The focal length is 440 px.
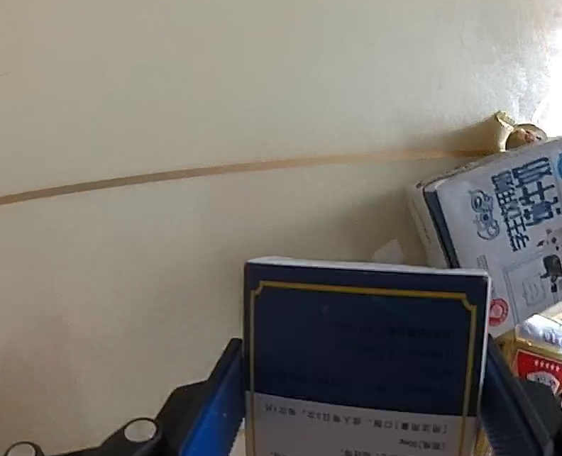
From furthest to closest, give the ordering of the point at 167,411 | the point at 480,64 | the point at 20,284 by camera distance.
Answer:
1. the point at 480,64
2. the point at 20,284
3. the point at 167,411

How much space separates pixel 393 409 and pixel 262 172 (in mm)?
105

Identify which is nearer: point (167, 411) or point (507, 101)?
point (167, 411)

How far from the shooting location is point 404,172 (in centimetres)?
18.9

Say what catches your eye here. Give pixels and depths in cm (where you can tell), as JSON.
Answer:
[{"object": "red-and-white pack", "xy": [541, 371]}, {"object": "cream table", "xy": [79, 65], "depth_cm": 15.1}, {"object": "blue-and-white box", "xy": [363, 420], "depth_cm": 9.7}]

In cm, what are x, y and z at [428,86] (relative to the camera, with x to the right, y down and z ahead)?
(7.0, -7.0, 19.8)

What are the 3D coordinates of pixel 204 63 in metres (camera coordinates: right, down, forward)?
(-0.033, -0.066, 0.166)

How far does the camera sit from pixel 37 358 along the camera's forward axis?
0.451 feet

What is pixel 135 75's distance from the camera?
157 mm

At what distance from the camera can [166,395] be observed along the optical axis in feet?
0.494

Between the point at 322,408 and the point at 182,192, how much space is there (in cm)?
9.4

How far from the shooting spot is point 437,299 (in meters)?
0.091

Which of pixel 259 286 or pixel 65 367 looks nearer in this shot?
pixel 259 286

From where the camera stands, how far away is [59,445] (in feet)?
0.445

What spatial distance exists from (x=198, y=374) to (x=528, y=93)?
0.764 ft

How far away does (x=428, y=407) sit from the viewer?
0.091 metres

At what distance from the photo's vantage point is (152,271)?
154 millimetres

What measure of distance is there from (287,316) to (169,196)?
0.249ft
